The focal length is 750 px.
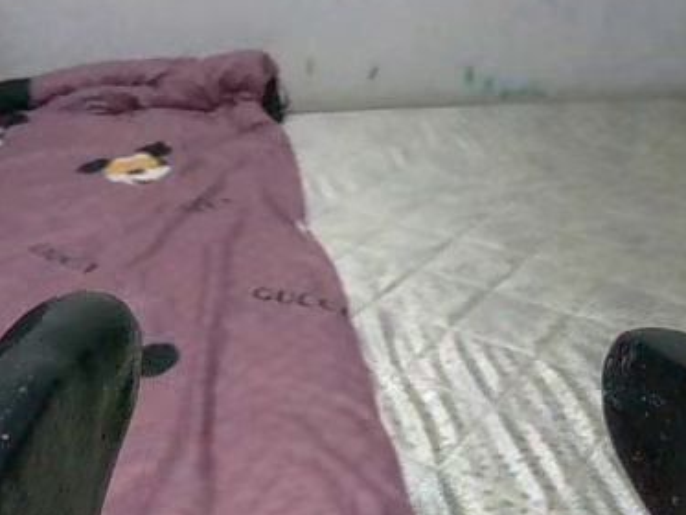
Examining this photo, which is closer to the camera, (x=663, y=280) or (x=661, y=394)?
(x=661, y=394)

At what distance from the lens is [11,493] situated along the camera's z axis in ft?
0.203

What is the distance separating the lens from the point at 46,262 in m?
0.853

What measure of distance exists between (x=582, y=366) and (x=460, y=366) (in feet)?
0.390

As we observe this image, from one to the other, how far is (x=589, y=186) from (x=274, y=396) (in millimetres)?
681

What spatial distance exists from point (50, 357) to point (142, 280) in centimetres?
76.8

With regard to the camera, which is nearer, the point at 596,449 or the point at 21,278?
the point at 596,449

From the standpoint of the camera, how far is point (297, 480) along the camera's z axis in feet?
1.790

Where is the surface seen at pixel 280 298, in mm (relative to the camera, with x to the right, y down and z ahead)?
(-66, 44, 782)

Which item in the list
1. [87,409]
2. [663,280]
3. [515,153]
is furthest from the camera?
[515,153]

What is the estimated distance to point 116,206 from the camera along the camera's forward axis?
38.03 inches

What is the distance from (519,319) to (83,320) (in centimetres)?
75.0

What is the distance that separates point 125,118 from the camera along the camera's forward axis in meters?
1.224

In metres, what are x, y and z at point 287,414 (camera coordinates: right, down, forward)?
(-0.047, 0.132, 0.617)

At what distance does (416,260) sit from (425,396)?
25.9cm

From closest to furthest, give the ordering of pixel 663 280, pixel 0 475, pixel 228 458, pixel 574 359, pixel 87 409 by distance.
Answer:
pixel 0 475
pixel 87 409
pixel 228 458
pixel 574 359
pixel 663 280

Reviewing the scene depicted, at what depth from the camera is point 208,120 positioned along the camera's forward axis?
123.3 cm

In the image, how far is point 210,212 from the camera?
960 mm

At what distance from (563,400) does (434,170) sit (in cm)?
56.1

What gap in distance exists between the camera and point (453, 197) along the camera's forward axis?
1081mm

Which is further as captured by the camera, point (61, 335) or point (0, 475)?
point (61, 335)

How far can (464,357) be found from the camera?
0.738 metres

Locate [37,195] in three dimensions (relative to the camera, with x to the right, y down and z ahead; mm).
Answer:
(-409, -82, 996)
